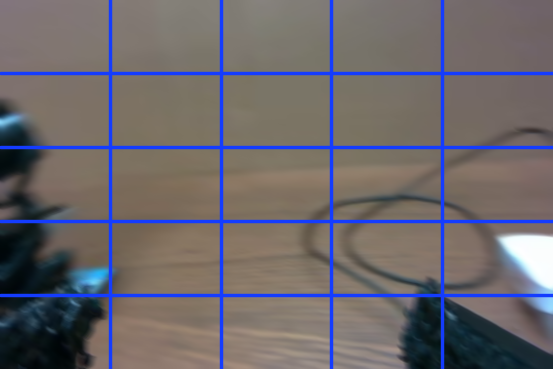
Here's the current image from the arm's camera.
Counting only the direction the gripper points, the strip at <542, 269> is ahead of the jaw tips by 14.1 cm.
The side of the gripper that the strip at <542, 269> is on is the right.
